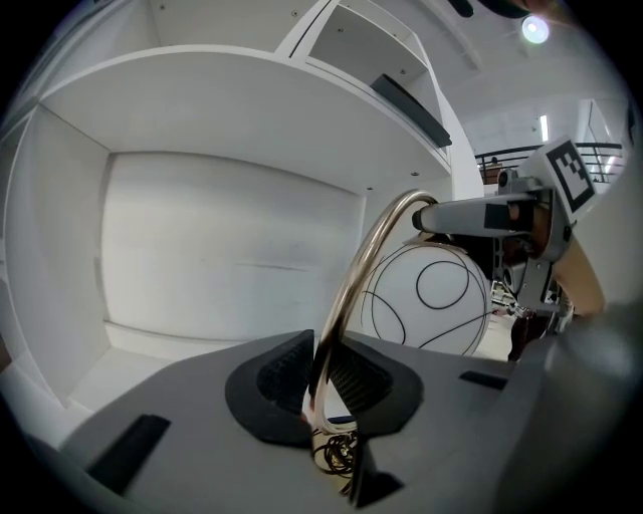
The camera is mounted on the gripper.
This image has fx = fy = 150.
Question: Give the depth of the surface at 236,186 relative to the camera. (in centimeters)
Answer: I'd say 28.7 cm.

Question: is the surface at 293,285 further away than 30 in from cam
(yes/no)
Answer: no

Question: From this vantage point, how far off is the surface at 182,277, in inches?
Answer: Depth: 10.2 in.

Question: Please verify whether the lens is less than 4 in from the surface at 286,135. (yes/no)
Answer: no

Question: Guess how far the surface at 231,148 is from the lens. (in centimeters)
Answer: The surface at 231,148 sits about 22.9 cm away.

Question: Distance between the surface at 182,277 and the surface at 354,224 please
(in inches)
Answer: ~17.5 in

